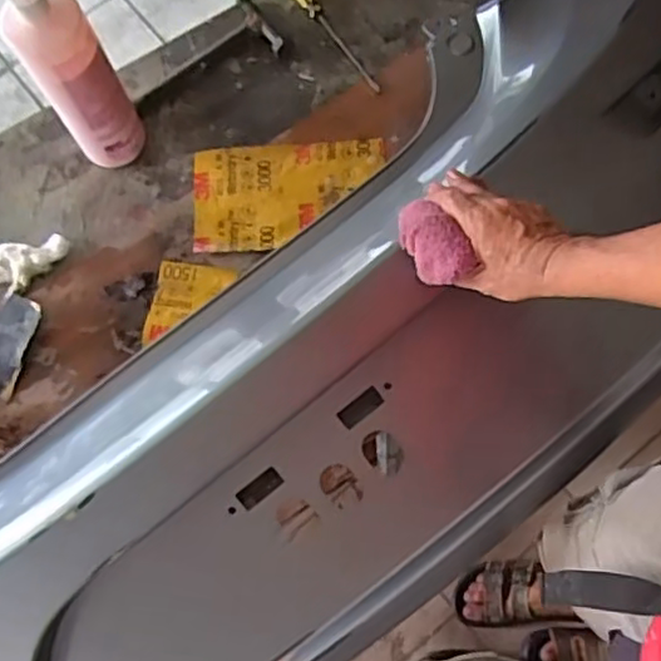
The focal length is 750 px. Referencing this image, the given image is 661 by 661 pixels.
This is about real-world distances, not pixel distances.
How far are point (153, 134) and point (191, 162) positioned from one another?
0.204 feet

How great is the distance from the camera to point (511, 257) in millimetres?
644

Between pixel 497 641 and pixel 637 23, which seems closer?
pixel 637 23

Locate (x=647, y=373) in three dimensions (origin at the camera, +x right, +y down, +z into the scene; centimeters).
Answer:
(33.8, 4.7, 77.9)

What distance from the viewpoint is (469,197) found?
68.3 cm

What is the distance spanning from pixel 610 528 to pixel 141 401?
47.5 centimetres

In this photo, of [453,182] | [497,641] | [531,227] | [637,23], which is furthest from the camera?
[497,641]

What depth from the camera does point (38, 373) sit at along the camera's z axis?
0.851 m

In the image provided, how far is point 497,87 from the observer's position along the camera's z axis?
0.792m

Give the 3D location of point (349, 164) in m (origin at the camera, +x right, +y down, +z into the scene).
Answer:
(0.024, -0.195, 0.902)

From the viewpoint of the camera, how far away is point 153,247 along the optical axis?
88.7cm

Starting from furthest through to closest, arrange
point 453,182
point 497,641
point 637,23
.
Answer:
1. point 497,641
2. point 637,23
3. point 453,182

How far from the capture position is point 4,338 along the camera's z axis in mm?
860

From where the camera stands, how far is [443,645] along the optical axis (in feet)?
4.163

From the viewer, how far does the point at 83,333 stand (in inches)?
33.98

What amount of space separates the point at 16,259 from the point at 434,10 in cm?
59.2

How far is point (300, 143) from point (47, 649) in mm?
635

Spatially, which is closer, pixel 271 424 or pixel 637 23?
pixel 271 424

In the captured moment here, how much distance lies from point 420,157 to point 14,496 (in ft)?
1.859

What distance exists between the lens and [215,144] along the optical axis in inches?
36.58

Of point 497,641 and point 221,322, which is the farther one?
point 497,641

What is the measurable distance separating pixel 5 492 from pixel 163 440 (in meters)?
0.206

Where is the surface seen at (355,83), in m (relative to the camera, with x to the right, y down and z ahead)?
(0.033, -0.303, 0.938)
